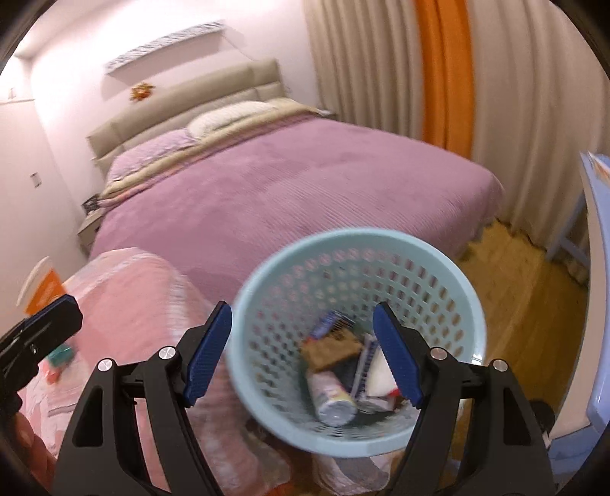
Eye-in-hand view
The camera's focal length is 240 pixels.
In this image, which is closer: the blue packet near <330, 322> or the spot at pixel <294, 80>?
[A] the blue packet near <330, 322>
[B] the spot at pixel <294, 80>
A
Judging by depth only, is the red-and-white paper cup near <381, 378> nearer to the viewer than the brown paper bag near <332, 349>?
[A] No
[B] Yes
B
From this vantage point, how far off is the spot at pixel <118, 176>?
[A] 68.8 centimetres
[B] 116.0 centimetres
B
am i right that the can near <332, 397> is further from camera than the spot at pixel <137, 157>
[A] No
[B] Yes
A
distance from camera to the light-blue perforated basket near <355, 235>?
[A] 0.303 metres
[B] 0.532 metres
A
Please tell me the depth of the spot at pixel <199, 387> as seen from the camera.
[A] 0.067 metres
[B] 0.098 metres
A
